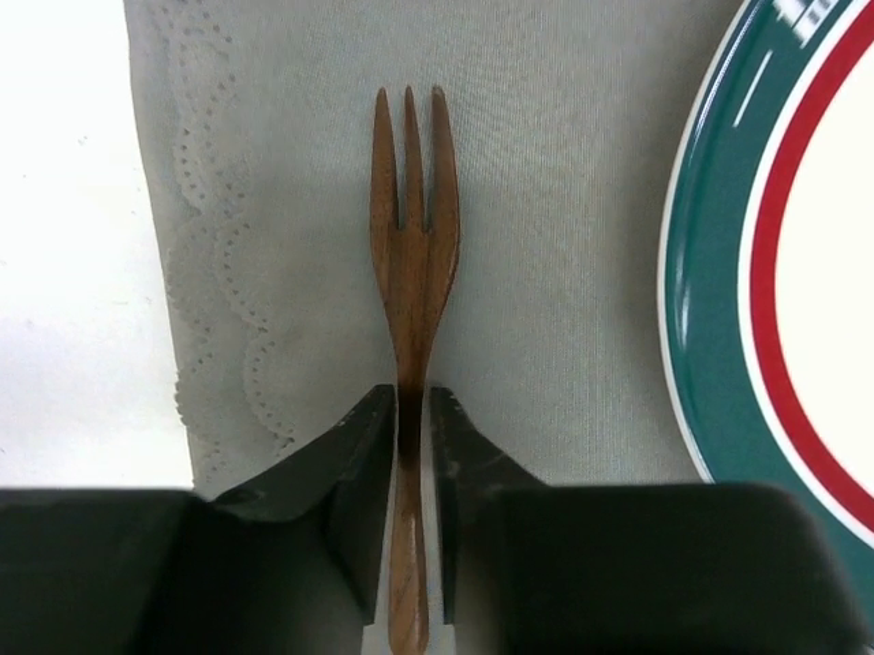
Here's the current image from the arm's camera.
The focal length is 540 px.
Gripper needs to go left or right to reach the plate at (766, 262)? Reply in plain English. -> Confirmed: right.
Tell me how far into the scene the plate sits, measured from the camera. Measure in cm. Reply in plain English. -> Estimated at 11.6 centimetres.
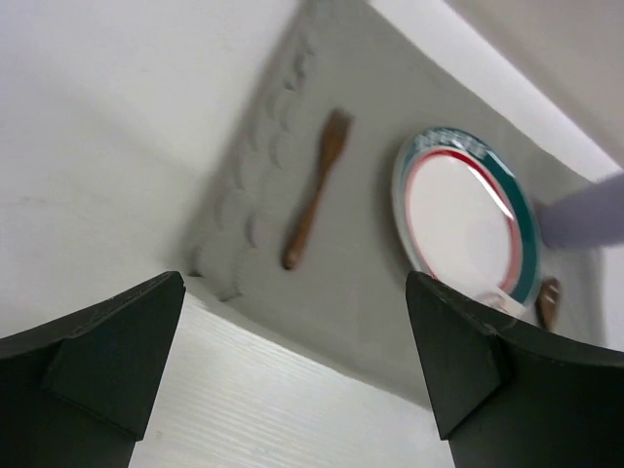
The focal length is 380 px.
Gripper needs to go left or right to reach the plate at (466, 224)? Reply in plain English. -> Confirmed: right.
Tell me how far into the scene the plate sits, measured from the camera. Measure in cm. Reply in plain English. -> Estimated at 38.7 centimetres.
